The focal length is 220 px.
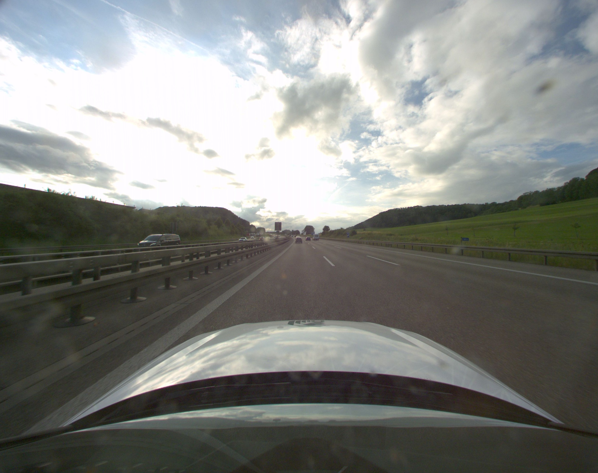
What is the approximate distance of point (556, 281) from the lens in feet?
23.6

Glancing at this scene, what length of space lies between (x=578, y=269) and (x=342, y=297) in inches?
438

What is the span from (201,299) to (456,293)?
647 cm

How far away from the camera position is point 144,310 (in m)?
4.57

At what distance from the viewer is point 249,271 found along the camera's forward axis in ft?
31.9

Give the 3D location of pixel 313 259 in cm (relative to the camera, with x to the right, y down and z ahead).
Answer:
(68, 160, 1482)

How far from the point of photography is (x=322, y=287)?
21.7 feet

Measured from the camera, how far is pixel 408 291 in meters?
6.07

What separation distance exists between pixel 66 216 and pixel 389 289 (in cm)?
3536

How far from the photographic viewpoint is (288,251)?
78.7 feet

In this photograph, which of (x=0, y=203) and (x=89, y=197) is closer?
(x=0, y=203)

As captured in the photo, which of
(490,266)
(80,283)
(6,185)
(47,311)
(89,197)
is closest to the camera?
(47,311)

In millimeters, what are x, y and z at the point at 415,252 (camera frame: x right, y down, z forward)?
(9798, 1500, 19447)

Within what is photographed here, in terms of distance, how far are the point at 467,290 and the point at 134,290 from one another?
8.48 meters

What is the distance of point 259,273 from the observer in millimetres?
9230

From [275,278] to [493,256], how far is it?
15769mm

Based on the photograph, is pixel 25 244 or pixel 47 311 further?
pixel 25 244

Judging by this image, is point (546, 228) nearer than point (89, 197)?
No

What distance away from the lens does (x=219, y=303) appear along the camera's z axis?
16.8ft

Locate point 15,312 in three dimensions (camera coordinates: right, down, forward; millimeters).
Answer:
(-3598, 959, 2800)

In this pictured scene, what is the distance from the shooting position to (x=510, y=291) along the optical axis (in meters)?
5.87

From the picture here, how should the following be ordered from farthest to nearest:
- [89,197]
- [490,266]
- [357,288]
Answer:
[89,197] → [490,266] → [357,288]

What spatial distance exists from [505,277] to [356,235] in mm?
65052
